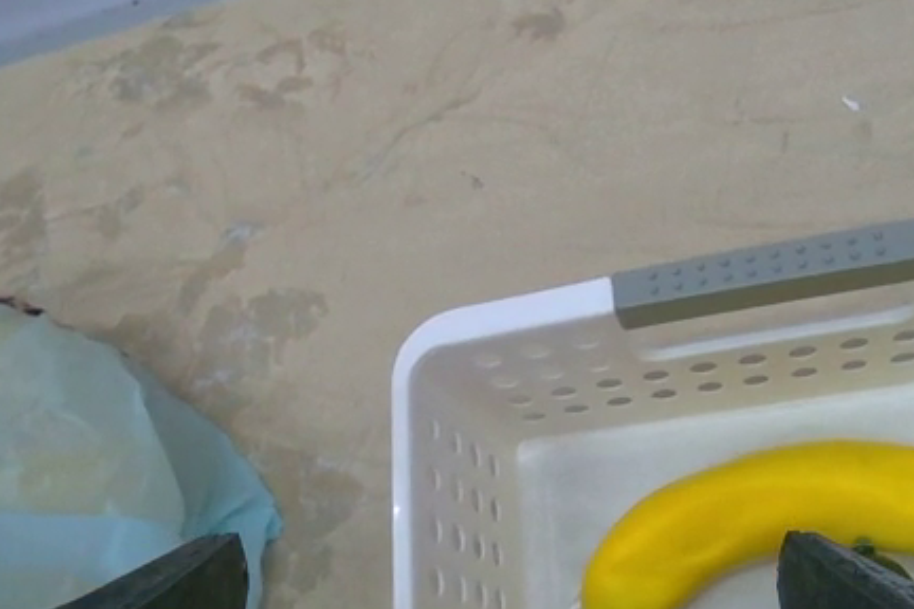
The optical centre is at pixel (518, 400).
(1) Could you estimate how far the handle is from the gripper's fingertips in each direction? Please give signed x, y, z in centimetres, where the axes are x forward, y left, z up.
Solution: (8.0, -8.9, 6.1)
